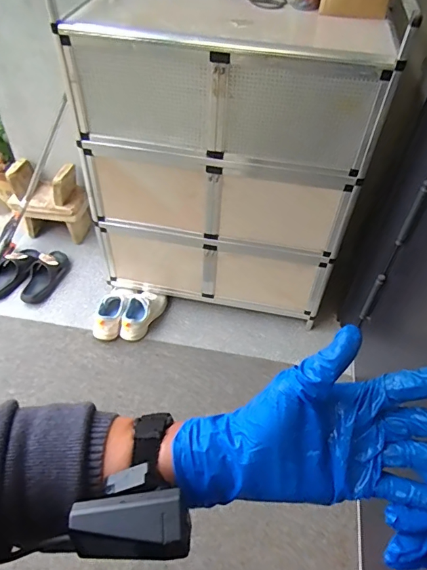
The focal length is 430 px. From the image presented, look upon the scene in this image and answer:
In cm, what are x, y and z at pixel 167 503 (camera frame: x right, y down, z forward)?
(-2.7, 12.8, 25.1)

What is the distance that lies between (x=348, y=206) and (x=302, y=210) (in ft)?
0.435

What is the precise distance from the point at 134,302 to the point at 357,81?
3.451 feet

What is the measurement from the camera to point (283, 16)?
45.35 inches

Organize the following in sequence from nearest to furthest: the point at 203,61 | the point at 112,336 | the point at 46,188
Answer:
the point at 203,61 < the point at 112,336 < the point at 46,188

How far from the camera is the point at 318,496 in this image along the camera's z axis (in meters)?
0.285

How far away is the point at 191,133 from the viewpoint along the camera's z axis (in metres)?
1.153

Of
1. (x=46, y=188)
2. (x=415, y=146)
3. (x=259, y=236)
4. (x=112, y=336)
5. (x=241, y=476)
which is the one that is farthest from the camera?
(x=46, y=188)

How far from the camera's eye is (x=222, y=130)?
1.116 meters

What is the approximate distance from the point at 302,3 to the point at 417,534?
50.15 inches

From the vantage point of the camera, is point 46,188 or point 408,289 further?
point 46,188

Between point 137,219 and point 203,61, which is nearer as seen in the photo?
point 203,61

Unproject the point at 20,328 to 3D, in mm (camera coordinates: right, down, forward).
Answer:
(-691, 157, 1528)

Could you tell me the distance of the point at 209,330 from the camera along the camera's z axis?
5.363 ft

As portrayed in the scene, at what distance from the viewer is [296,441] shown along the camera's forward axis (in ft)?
0.902

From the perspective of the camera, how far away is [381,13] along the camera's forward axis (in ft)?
3.639

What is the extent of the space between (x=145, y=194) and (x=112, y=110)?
271 millimetres

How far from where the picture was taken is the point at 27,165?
66.90 inches

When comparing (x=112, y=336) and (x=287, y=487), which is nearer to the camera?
(x=287, y=487)

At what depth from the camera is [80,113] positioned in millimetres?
1166

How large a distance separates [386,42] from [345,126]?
26.7 centimetres

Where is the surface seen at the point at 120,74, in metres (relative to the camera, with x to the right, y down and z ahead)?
(-0.233, -0.530, 1.074)

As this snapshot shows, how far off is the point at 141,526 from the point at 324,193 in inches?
43.59
